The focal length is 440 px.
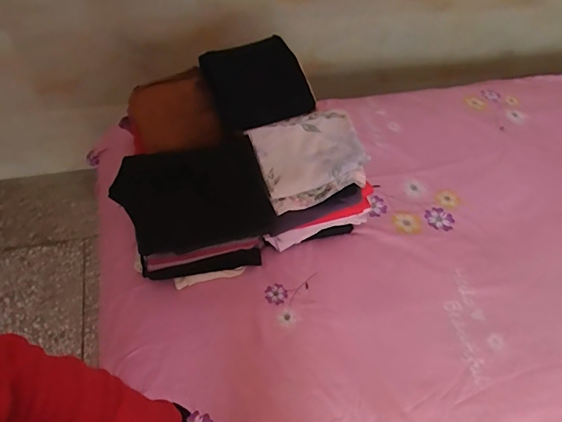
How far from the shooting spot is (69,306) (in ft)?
4.480

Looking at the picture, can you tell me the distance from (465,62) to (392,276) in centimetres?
96.8

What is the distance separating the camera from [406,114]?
1.200m

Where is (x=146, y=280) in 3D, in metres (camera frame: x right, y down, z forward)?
(-0.265, 0.136, 0.876)

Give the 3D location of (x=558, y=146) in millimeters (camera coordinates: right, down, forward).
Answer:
(734, -170, 1172)

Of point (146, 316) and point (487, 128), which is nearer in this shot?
point (146, 316)

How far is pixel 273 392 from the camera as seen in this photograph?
2.578 feet

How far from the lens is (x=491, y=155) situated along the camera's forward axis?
1.127 metres

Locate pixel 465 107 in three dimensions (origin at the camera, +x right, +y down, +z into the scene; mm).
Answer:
(499, -279, 1200)

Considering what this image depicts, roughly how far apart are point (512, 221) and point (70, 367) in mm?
994

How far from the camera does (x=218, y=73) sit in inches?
36.14

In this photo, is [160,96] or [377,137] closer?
[160,96]

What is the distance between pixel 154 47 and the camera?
1.311 m

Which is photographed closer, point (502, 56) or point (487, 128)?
point (487, 128)

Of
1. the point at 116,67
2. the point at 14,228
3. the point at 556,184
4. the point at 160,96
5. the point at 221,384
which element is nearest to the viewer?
the point at 221,384

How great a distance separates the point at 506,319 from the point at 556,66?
3.443 feet

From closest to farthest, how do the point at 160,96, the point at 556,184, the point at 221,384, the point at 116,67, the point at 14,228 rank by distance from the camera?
the point at 221,384
the point at 160,96
the point at 556,184
the point at 116,67
the point at 14,228

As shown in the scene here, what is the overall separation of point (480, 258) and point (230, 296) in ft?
1.803

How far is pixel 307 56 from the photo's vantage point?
1427mm

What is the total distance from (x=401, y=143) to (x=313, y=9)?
50.5cm

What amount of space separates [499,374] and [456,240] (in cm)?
29.5

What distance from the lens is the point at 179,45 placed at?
4.318 feet

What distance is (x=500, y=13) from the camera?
140.7 centimetres
